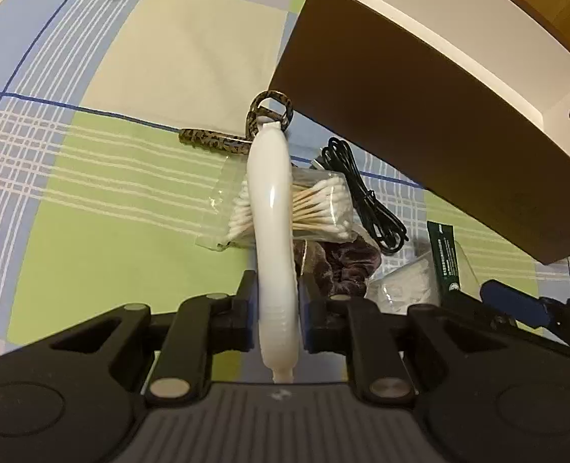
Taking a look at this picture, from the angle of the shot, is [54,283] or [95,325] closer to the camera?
[95,325]

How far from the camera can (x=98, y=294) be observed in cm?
20.7

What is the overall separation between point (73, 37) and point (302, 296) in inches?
11.57

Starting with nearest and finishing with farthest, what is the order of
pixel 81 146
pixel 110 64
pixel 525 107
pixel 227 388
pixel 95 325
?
pixel 227 388 < pixel 95 325 < pixel 81 146 < pixel 110 64 < pixel 525 107

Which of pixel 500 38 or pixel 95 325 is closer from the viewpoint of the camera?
pixel 95 325

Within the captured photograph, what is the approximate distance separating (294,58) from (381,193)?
0.125 m

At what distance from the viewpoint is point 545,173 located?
0.770 feet

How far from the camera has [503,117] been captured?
0.214 metres

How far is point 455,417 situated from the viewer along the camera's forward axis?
0.053 meters

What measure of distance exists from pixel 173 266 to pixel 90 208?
6.8 centimetres

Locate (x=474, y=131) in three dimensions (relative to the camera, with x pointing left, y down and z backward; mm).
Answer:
(-135, -68, -236)

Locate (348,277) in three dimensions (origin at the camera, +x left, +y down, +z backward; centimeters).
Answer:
(-3.9, 2.9, -23.0)

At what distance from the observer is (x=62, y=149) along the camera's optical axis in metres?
0.226

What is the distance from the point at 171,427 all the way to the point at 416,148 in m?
0.272

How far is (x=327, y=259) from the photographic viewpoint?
23.6cm

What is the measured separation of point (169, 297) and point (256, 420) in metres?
0.177

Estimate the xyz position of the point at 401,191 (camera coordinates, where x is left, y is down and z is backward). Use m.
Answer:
(-0.097, -0.032, -0.303)

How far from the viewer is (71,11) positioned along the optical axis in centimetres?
26.0

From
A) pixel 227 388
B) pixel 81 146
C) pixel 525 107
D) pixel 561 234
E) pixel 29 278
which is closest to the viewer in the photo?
pixel 227 388

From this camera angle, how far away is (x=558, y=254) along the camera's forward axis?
30.6cm

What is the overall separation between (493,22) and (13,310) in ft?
1.780

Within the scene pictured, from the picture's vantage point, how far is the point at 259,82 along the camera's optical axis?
295 mm
